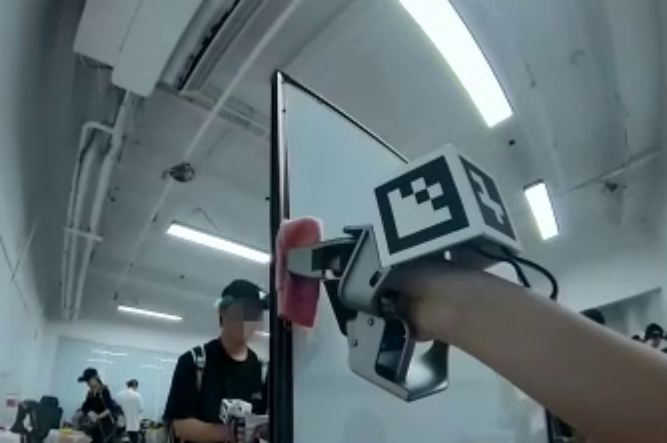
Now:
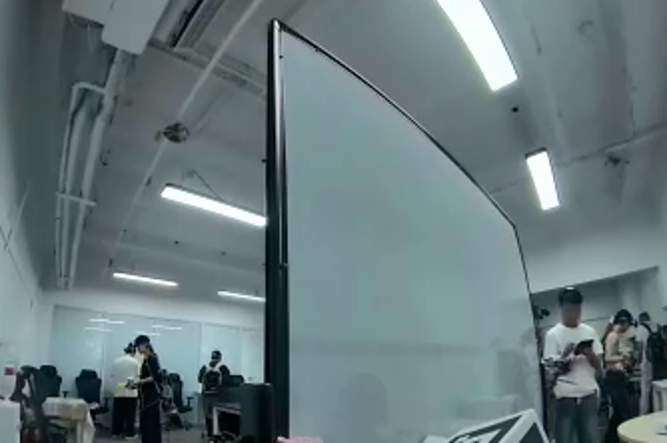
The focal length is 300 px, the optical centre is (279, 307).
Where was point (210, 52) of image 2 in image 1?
[216, 95]
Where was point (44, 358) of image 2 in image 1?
[46, 389]
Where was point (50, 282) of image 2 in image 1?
[55, 313]
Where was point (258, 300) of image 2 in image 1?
[262, 334]
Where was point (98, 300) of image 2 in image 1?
[103, 332]
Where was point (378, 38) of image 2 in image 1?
[376, 79]
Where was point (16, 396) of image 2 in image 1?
[17, 427]
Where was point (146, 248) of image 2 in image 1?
[152, 282]
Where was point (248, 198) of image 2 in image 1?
[252, 236]
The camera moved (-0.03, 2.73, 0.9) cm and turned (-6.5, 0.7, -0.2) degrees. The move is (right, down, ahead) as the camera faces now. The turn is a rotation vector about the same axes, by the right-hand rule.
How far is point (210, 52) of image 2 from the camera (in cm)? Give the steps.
Match in image 1: (216, 95)
Lens distortion: too large to triangulate
Depth by eye ≈ 182.2 cm
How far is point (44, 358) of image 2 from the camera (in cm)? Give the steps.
Match in image 1: (46, 389)
Lens distortion: too large to triangulate
Depth by eye ≈ 389.7 cm
